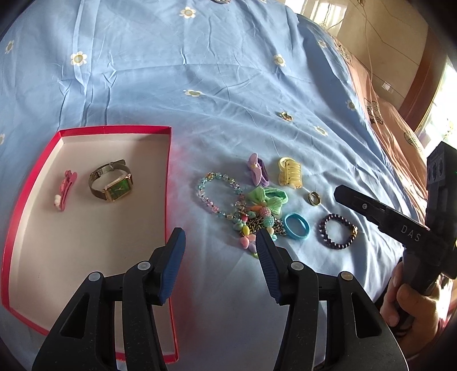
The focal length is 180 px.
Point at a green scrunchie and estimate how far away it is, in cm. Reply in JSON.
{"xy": [257, 196], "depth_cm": 21.1}
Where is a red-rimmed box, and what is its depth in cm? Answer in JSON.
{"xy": [89, 232], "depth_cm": 14.9}
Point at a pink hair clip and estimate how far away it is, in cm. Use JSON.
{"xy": [70, 177], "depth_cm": 16.8}
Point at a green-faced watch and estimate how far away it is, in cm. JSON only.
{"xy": [119, 187], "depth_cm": 17.7}
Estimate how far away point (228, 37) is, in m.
0.38
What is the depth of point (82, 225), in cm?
15.1
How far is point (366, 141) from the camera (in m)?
0.46
